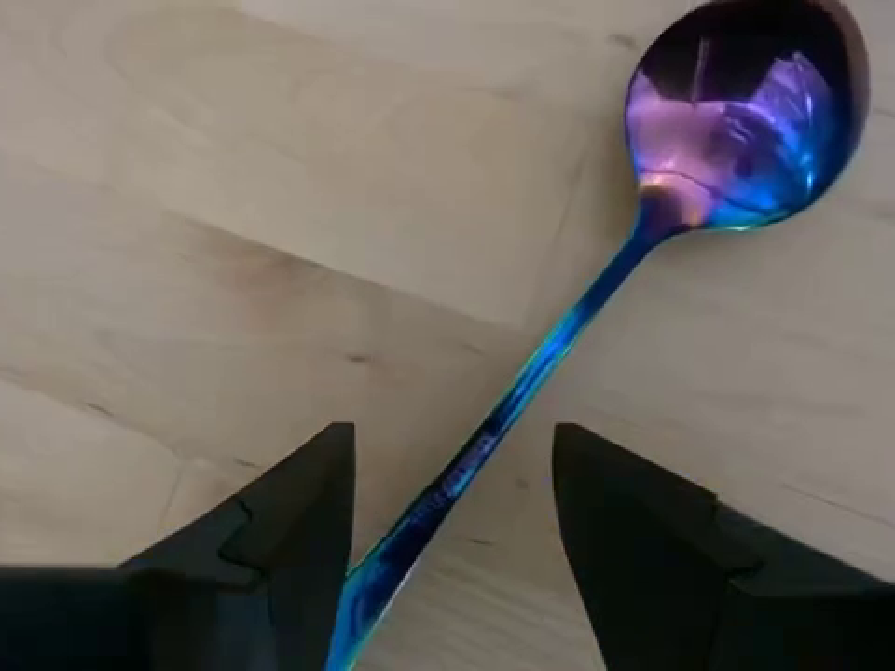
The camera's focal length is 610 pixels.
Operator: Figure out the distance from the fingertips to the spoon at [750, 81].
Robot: Approx. 83 millimetres
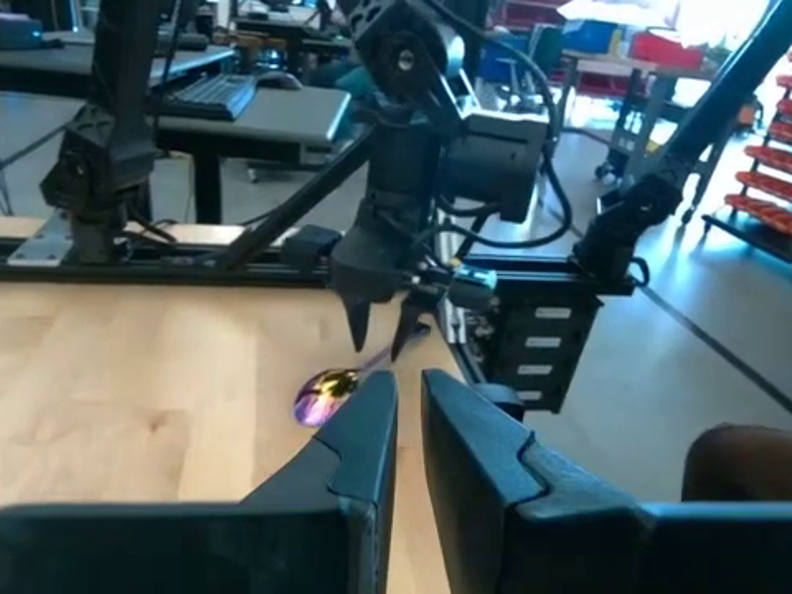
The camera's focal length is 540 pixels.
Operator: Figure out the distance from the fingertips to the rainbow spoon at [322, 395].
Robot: Approx. 335 millimetres
